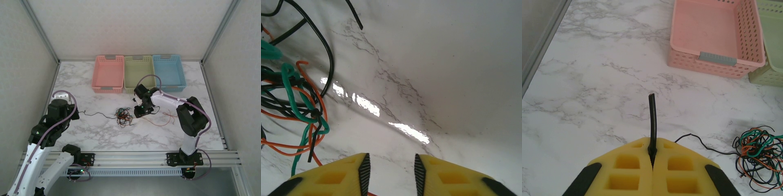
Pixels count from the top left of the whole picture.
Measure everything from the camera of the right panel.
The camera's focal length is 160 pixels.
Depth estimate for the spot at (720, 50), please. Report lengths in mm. Relative to the camera, the spot at (720, 50) sits at a depth of 440 mm.
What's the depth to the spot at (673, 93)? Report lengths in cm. In camera coordinates, the spot at (673, 93) has a depth of 38 cm.
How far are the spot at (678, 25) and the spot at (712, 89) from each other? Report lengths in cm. The 3D distance between the spot at (678, 25) and the spot at (712, 89) comes to 22 cm.
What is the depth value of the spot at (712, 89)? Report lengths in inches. Measured from the camera, the spot at (712, 89) is 15 in away.
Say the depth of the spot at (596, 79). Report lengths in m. The spot at (596, 79) sits 0.37 m from the camera.
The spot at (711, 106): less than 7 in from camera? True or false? false
